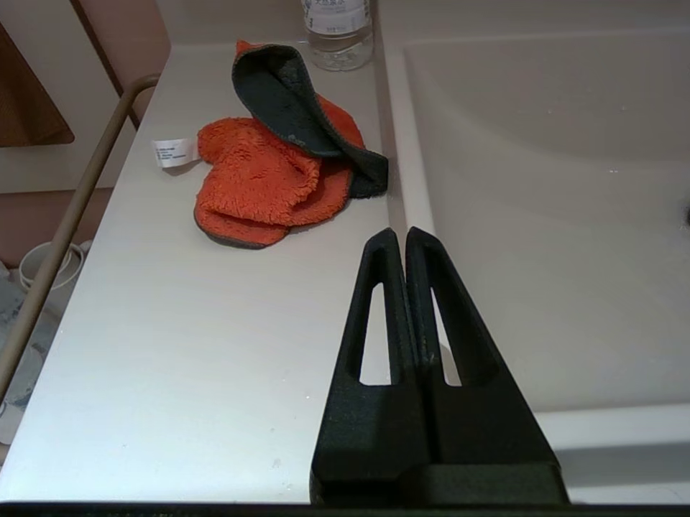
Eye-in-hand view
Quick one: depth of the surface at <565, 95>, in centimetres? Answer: 42.4
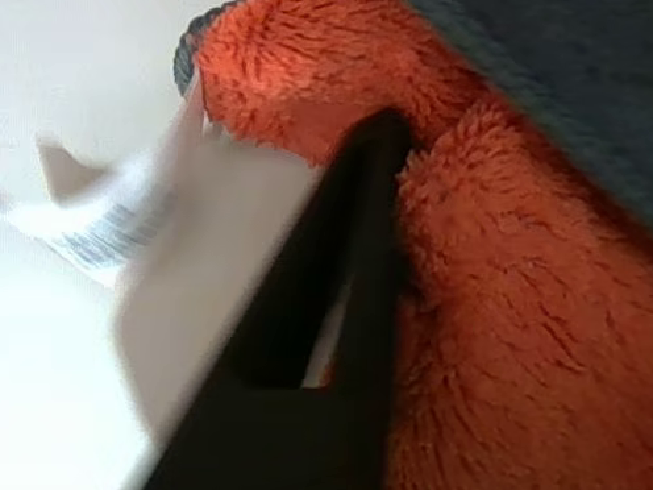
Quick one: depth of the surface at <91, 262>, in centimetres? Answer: 15.9
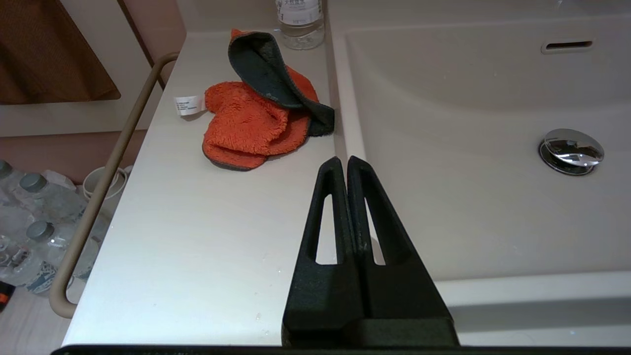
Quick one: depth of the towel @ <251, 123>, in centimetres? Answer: 32.5
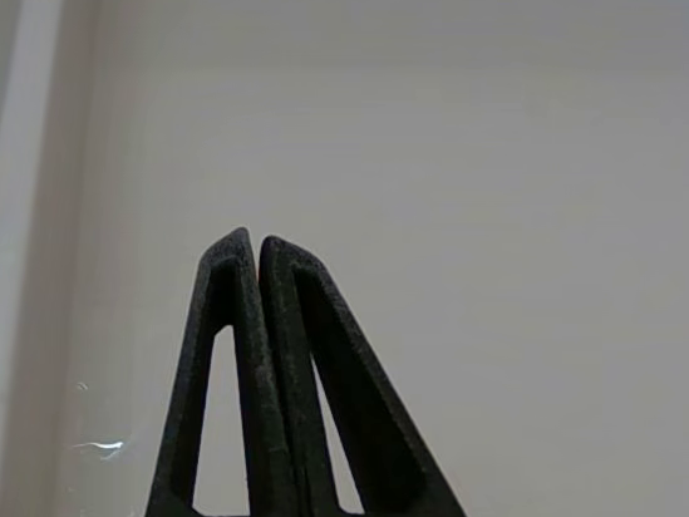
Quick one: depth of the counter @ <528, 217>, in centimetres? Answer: 33.7
